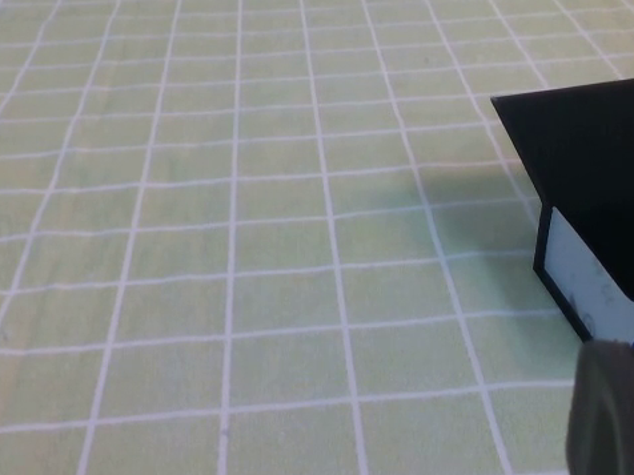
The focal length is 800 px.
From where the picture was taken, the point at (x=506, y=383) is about 30 cm away.
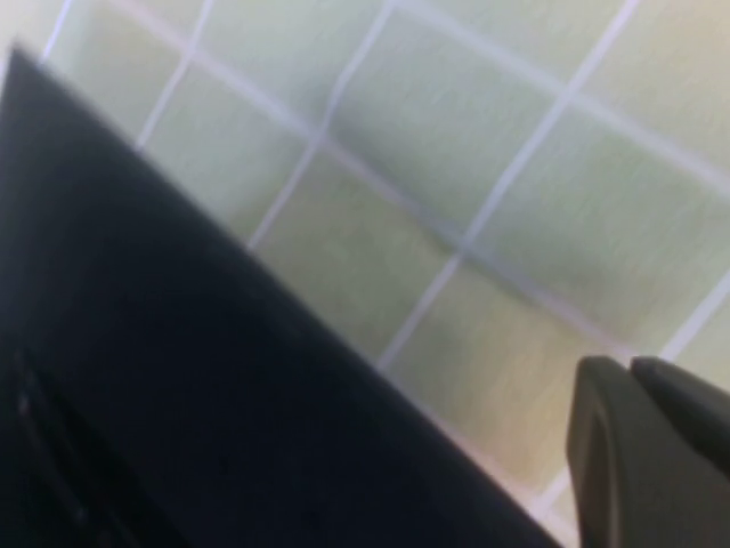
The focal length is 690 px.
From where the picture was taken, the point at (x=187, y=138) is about 20 cm away.
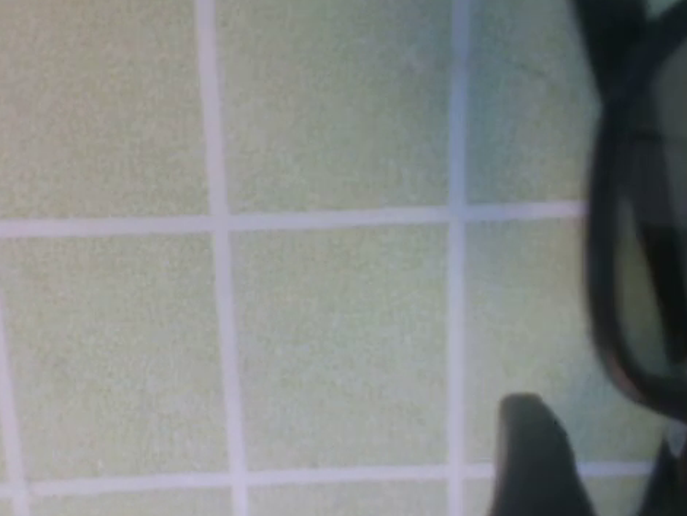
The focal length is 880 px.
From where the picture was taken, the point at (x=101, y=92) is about 16 cm away.
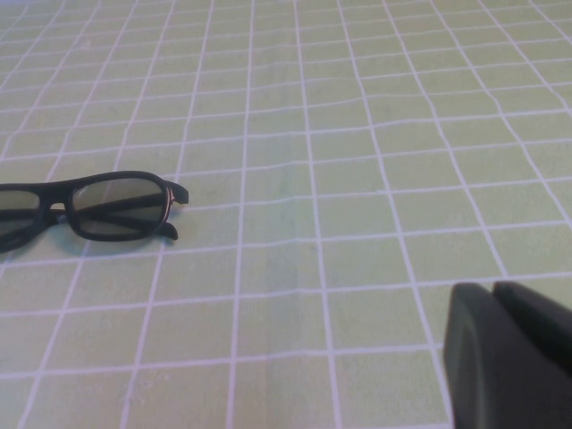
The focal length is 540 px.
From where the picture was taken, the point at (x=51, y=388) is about 27 cm away.
